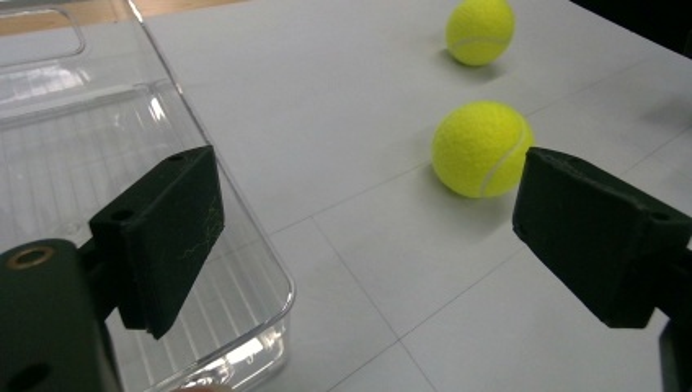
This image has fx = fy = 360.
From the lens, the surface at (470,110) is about 227 millimeters away.
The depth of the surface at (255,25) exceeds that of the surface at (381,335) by 189 millimeters.
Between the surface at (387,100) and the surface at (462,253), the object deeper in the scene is the surface at (387,100).
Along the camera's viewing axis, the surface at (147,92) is 286 millimeters out.
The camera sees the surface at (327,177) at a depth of 253 millimeters.
